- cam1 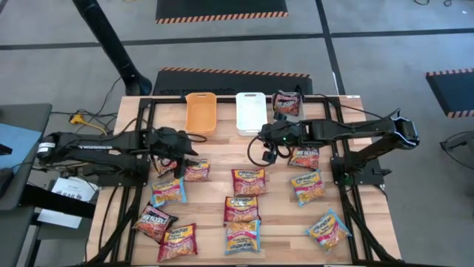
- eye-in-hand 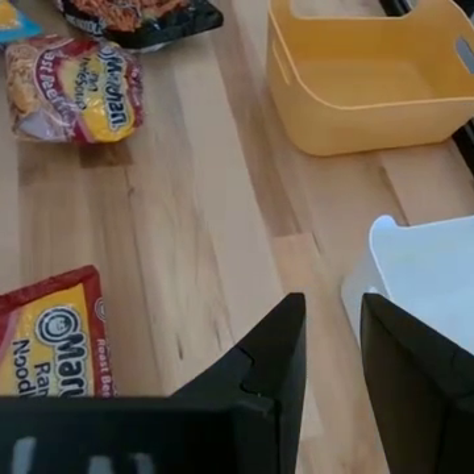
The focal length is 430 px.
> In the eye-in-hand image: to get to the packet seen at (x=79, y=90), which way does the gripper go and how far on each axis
6.8 in left / 2.0 in up / 9.4 in forward.
